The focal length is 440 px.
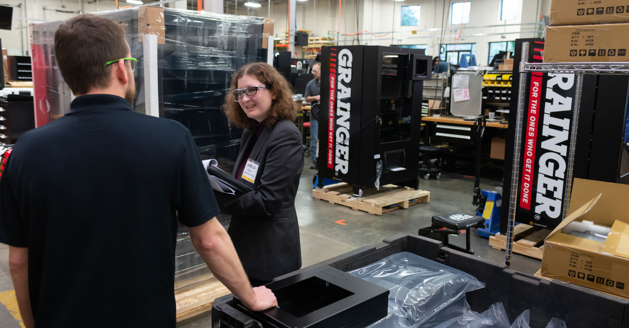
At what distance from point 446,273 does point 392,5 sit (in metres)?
15.6

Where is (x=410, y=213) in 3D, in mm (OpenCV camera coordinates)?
(1112, 576, 5113)

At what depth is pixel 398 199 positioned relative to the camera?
5266mm

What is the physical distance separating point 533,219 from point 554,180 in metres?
0.40

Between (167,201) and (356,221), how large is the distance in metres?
3.91

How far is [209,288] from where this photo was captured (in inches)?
113

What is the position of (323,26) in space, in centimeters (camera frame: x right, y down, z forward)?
(35, -548, 1758)

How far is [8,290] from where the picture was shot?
3082 mm

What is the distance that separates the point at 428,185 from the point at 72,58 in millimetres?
5995

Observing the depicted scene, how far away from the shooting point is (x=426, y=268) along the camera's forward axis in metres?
1.66

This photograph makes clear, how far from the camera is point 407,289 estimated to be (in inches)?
57.8

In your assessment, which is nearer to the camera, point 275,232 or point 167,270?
point 167,270

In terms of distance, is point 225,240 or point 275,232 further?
point 275,232

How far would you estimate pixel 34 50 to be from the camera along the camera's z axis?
3293 mm

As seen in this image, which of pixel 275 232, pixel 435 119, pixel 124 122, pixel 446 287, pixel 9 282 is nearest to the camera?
pixel 124 122

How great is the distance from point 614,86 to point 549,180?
86cm

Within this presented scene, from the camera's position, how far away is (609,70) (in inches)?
63.3

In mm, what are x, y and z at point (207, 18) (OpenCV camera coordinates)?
(-634, -861, 2611)

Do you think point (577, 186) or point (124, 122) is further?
point (577, 186)

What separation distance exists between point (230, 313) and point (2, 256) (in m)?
3.39

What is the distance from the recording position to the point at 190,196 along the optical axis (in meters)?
1.04

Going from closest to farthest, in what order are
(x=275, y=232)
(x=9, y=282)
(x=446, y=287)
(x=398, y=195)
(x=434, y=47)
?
(x=446, y=287) → (x=275, y=232) → (x=9, y=282) → (x=398, y=195) → (x=434, y=47)

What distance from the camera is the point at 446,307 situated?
1.47 m
